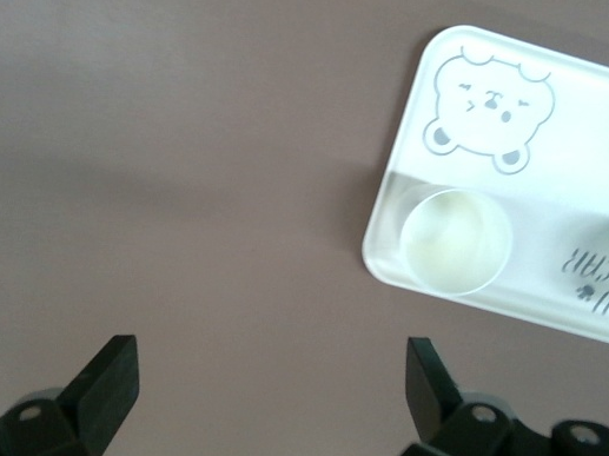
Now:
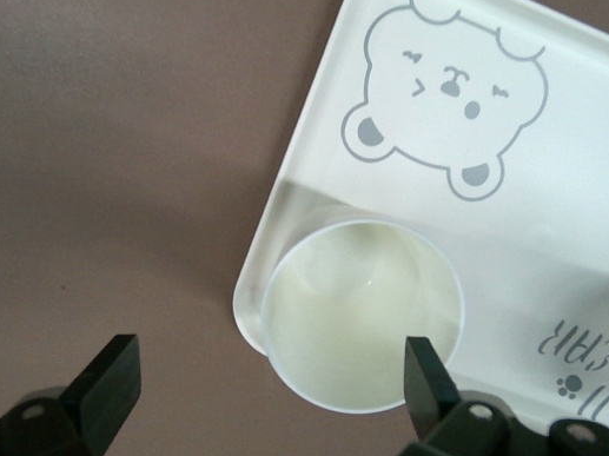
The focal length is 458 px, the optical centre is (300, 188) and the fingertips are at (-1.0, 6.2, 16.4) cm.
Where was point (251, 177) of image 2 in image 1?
[368, 171]
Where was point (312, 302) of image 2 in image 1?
[413, 246]
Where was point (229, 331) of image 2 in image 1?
[360, 270]
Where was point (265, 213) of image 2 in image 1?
[380, 193]
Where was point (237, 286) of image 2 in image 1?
[364, 241]
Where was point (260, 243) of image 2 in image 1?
[378, 212]
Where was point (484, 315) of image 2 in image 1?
[524, 247]
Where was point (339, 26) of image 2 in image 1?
[420, 74]
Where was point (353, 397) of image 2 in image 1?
[453, 289]
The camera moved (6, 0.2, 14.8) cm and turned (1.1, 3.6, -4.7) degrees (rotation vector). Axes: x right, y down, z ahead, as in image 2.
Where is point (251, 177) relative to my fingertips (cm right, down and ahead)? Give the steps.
In image 1: (368, 171)
Lens distortion: small
Corrected for the turn = (368, 171) rotated by (-1.1, -3.6, 4.7) degrees = (340, 184)
Parallax in x = 340 − 251 = 89 px
Pixels from centre = 340 − 300 = 40 px
Depth = (focal length × move right − pixels from centre × move ahead) / parallax = (458 × 6 − 40 × 14.8) / 89 = (2748 − 592) / 89 = 2156 / 89 = 24.2 cm
Right of the camera = (x − centre x) × depth / focal length = (251 − 300) × 24.2 / 458 = -2.6 cm
Down from the camera = (y − centre y) × depth / focal length = (177 − 188) × 24.2 / 458 = -0.6 cm
From the fingertips = (right, down, depth) − fingertips = (-2.6, -0.6, 24.2) − (-1.0, 6.2, 16.4) = (-1.6, -6.8, 7.8) cm
Between the fingers? no
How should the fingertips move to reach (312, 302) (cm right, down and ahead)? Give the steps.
In image 1: (413, 246)
Lens distortion: small
Corrected for the turn = (413, 246) rotated by (-1.1, -3.6, 4.7) degrees = (378, 262)
Parallax in x = 378 − 312 = 66 px
Pixels from centre = 378 − 300 = 78 px
Depth = (focal length × move right − pixels from centre × move ahead) / parallax = (458 × 6 − 78 × 14.8) / 66 = (2748 − 1154.4) / 66 = 1593.6 / 66 = 24.1 cm
Right of the camera = (x − centre x) × depth / focal length = (312 − 300) × 24.1 / 458 = 0.6 cm
Down from the camera = (y − centre y) × depth / focal length = (302 − 188) × 24.1 / 458 = 6.0 cm
From the fingertips = (right, down, depth) − fingertips = (0.6, 6.0, 24.1) − (-1.0, 6.2, 16.4) = (1.6, -0.2, 7.7) cm
Between the fingers? no
